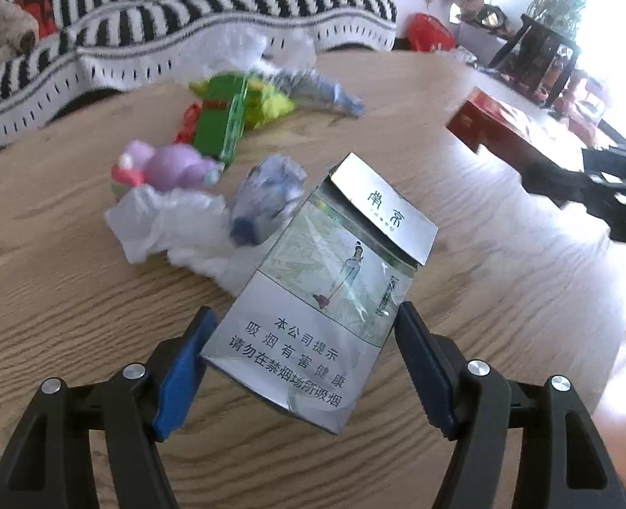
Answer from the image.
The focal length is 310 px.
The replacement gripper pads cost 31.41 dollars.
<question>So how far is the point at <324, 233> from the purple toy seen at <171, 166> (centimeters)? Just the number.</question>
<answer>11.0</answer>
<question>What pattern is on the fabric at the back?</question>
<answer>It has black and white stripes and dashes.</answer>
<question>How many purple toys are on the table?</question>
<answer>Just one.</answer>
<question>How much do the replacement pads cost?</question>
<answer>The replacement pads cost 31.41 dollars.</answer>
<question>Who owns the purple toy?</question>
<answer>Can't tell from the photo.</answer>
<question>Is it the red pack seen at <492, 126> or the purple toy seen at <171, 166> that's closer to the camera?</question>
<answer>red pack</answer>
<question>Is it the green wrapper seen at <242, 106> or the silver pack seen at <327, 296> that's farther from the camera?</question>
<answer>green wrapper</answer>
